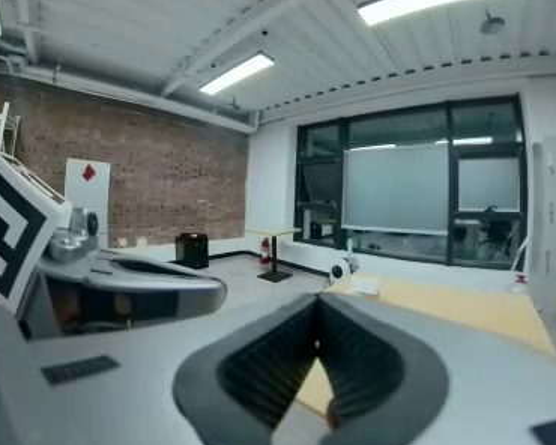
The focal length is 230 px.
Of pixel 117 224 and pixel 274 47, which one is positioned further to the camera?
pixel 117 224

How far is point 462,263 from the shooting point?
228.0cm

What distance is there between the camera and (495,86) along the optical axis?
1.532m

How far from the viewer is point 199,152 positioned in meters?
3.708

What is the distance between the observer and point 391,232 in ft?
9.708

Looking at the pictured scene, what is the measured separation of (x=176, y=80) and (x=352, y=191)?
9.501ft

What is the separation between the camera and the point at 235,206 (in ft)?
14.264

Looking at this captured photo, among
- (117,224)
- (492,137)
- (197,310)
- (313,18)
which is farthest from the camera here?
(117,224)

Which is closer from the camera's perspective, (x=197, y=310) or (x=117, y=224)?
(x=197, y=310)

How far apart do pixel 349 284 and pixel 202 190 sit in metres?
3.270

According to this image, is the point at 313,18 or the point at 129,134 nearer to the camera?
the point at 313,18

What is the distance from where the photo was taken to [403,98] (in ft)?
7.714

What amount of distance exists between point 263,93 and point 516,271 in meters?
4.233

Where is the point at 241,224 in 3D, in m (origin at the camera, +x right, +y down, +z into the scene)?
(-0.718, 0.051, 4.502)

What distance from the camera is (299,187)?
393.8 centimetres

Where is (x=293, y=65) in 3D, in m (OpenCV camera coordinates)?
(0.132, -1.884, 2.336)

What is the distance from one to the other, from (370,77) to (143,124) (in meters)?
3.312

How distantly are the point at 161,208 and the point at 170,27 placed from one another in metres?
2.483

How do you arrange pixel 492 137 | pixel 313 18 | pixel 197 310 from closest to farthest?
pixel 197 310, pixel 313 18, pixel 492 137

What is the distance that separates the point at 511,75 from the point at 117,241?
17.578 feet

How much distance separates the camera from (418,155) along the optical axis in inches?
99.35

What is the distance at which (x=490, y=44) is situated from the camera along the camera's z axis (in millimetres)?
1193

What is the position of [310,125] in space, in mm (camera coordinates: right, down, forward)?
(538, -1702, 3719)
